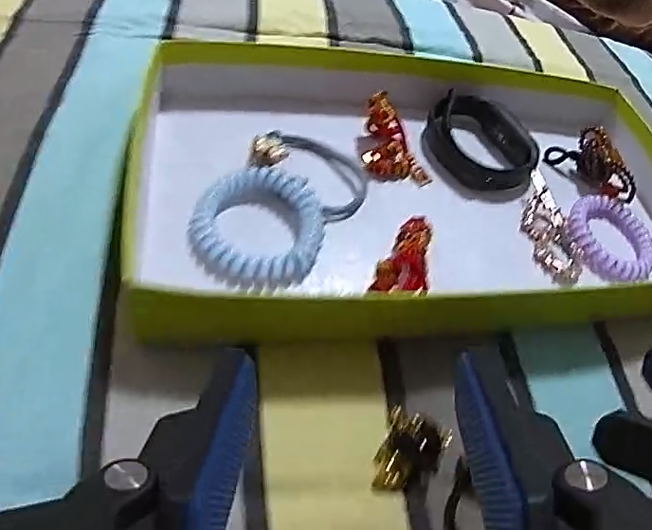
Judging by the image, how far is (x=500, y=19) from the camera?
16.75 inches

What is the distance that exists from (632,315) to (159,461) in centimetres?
22.8

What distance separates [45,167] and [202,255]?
0.090 m

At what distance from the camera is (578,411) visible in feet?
0.693

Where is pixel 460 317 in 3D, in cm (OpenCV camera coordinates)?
(4.9, 2.0, 21.0)

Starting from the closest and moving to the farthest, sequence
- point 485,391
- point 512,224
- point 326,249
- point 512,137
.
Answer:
point 485,391 → point 326,249 → point 512,224 → point 512,137

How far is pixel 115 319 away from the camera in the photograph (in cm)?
20.1

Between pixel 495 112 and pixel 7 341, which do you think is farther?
pixel 495 112

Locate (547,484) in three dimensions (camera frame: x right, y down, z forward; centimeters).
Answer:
(3.2, 3.3, 7.7)

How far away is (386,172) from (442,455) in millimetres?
138

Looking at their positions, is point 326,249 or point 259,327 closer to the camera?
point 259,327

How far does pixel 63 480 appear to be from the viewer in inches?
6.29

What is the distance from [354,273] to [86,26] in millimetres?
230

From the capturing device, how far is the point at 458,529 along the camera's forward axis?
0.572 feet

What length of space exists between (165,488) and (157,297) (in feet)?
0.339

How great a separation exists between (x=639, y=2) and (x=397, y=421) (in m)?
0.627

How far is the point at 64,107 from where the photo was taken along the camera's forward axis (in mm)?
265

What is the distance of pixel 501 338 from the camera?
228 millimetres

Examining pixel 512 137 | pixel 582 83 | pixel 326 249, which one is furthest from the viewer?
pixel 582 83

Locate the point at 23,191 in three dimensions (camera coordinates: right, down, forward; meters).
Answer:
(-0.132, -0.029, 0.228)

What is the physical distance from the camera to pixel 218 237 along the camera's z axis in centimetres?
22.3

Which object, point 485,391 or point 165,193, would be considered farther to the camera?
point 165,193

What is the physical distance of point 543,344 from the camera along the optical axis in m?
0.230
